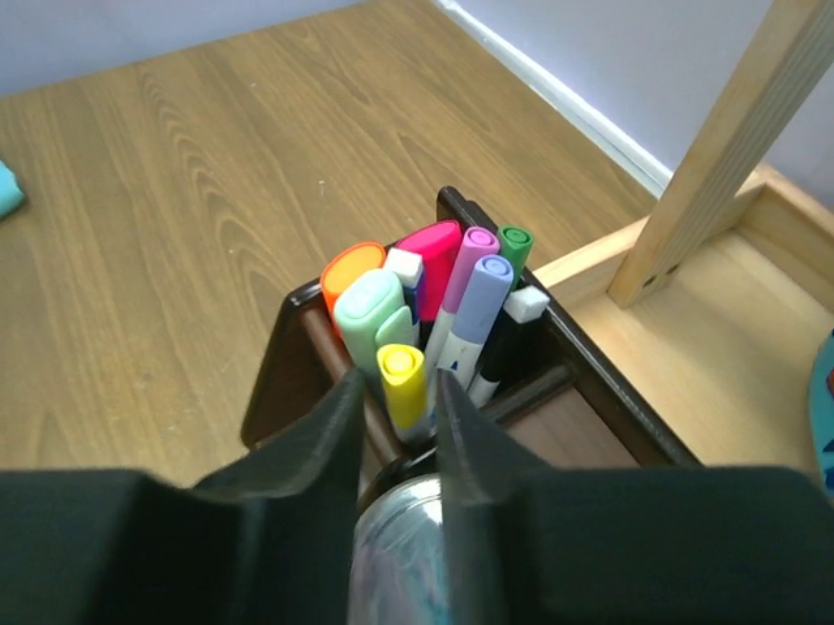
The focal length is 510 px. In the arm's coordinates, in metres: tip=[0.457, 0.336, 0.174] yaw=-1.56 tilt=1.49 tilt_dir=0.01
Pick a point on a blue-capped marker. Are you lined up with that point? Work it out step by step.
Blue-capped marker: at (488, 287)
Where the gripper would land if lowered straight down: (399, 382)
Error right in the picture ≈ 0.026 m
Error up in the picture ≈ 0.029 m
Picture right, in the arm's axes = (cos(yaw), sin(yaw)) = (cos(-1.56), sin(-1.56)) = (0.011, -1.000)
Picture up, in the arm's axes = (-sin(yaw), cos(yaw)) = (1.000, 0.011)
Move = error right × picture right + error up × picture up = 0.026 × (0.011, -1.000) + 0.029 × (1.000, 0.011) = (0.029, -0.026) m
New position = tip + move = (0.457, 0.336) + (0.029, -0.026) = (0.486, 0.310) m
Length of the move = √(0.029² + (-0.026)²) = 0.039 m
Lined up (within 0.02 m)? 0.039 ≥ 0.02, so no
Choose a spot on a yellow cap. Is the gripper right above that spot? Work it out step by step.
Yellow cap: at (400, 361)
Where the gripper would land if lowered straight down: (399, 382)
Error right in the picture ≈ 0.000 m
Error up in the picture ≈ -0.002 m
Picture right, in the arm's axes = (cos(yaw), sin(yaw)) = (cos(-1.56), sin(-1.56)) = (0.011, -1.000)
Picture up, in the arm's axes = (-sin(yaw), cos(yaw)) = (1.000, 0.011)
Move = error right × picture right + error up × picture up = 0.000 × (0.011, -1.000) + (-0.002) × (1.000, 0.011) = (-0.002, 0.000) m
New position = tip + move = (0.457, 0.336) + (-0.002, 0.000) = (0.455, 0.336) m
Length of the move = √((-0.002)² + 0.000²) = 0.002 m
Lined up (within 0.02 m)? 0.002 < 0.02, so yes
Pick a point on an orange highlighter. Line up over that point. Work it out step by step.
Orange highlighter: at (362, 257)
Where the gripper would land if lowered straight down: (399, 382)
Error right in the picture ≈ -0.013 m
Error up in the picture ≈ 0.047 m
Picture right, in the arm's axes = (cos(yaw), sin(yaw)) = (cos(-1.56), sin(-1.56)) = (0.011, -1.000)
Picture up, in the arm's axes = (-sin(yaw), cos(yaw)) = (1.000, 0.011)
Move = error right × picture right + error up × picture up = -0.013 × (0.011, -1.000) + 0.047 × (1.000, 0.011) = (0.047, 0.014) m
New position = tip + move = (0.457, 0.336) + (0.047, 0.014) = (0.504, 0.350) m
Length of the move = √(0.047² + 0.014²) = 0.049 m
Lined up before the move (within 0.02 m)? 0.049 ≥ 0.02, so no
